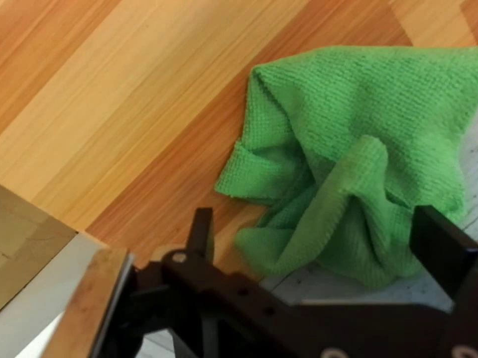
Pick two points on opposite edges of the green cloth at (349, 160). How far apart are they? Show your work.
Actual size ~ 10.6 cm
Endpoints: (337, 273), (362, 46)
Size in the image = sqrt((362 - 337)**2 + (273 - 46)**2) = 228 px
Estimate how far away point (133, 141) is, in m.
0.179
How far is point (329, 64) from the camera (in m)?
0.162
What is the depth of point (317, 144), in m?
0.169
